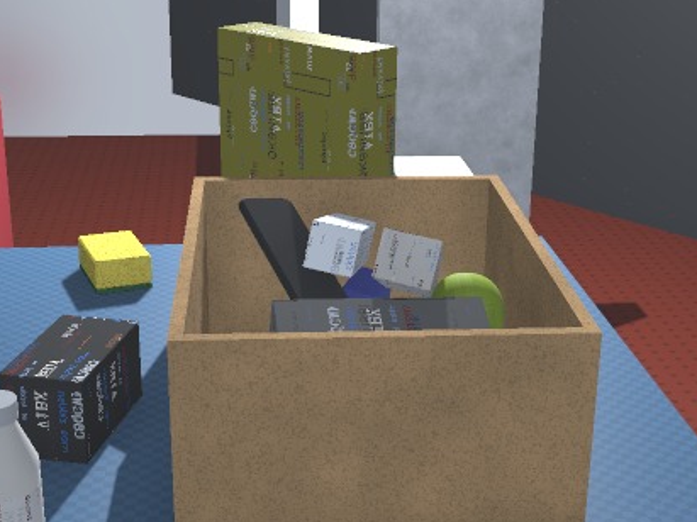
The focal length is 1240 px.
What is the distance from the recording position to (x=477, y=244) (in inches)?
49.06

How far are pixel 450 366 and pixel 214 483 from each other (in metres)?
0.187

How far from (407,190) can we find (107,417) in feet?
1.216

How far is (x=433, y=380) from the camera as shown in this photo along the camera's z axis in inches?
33.93

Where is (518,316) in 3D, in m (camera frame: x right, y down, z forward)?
(0.150, 0.049, 1.092)

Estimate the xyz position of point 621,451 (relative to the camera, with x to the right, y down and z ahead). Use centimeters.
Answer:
(23.3, 16.3, 104.9)

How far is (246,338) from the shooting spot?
0.843 meters

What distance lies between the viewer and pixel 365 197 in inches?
48.08

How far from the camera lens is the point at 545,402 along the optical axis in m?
0.874

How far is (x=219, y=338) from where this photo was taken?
843 mm

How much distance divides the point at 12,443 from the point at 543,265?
1.424 ft

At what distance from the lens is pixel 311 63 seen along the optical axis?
129.2 centimetres

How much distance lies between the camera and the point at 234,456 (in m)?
0.871

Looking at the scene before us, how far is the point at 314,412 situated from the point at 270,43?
1.890 ft

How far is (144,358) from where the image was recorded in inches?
48.06

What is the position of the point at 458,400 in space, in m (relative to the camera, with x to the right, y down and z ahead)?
(0.078, 0.098, 0.869)
